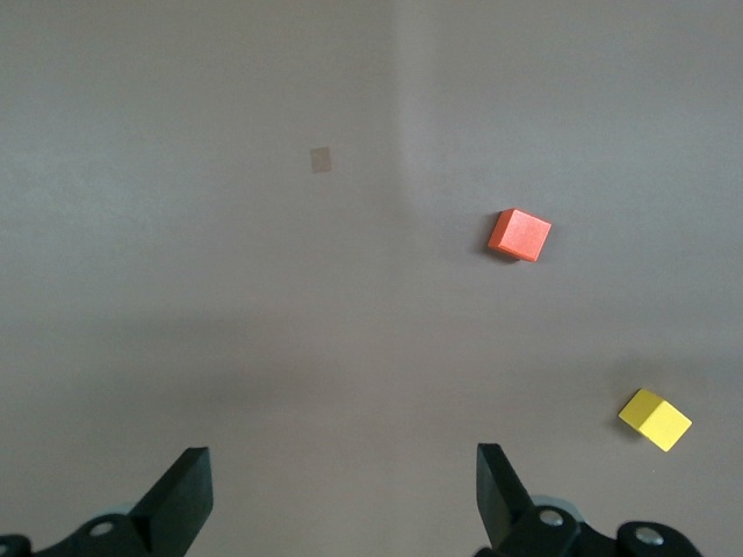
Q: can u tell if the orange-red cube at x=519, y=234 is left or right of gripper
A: Should be right.
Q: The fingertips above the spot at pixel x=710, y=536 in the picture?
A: Yep.
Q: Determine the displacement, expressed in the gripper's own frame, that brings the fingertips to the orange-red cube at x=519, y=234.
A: It's 17.8 cm right, 8.7 cm up and 36.9 cm forward in the gripper's frame.
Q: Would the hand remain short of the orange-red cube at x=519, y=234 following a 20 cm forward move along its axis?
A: yep
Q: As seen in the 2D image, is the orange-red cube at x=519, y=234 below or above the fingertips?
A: In the 2D image, the orange-red cube at x=519, y=234 is above the fingertips.
